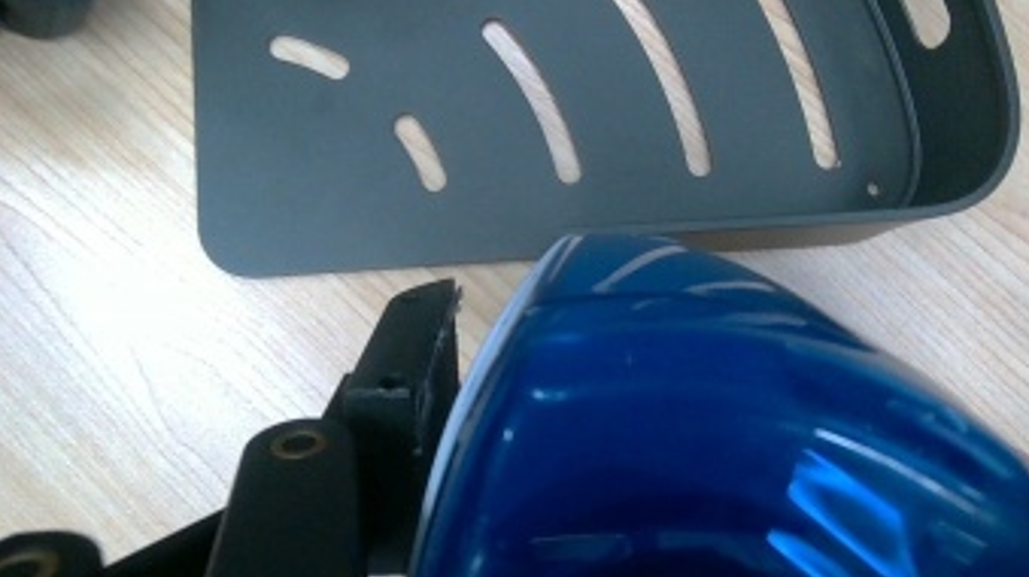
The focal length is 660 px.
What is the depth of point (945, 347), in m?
0.205
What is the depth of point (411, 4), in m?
0.203
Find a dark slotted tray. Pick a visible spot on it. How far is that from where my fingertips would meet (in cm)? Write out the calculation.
Where the fingertips would meet: at (557, 356), depth ≈ 11.2 cm
Dark slotted tray: at (317, 204), depth ≈ 19.8 cm
Ahead = object depth - fingertip depth = 19.8 - 11.2 = 8.6 cm
Right of the fingertips ≈ -6.5 cm
Down from the fingertips ≈ -3.9 cm
Total distance = √(ahead² + right² + down²) = √(8.6² + (-6.5)² + (-3.9)²) = 11.5 cm
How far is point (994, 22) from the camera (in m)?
0.169
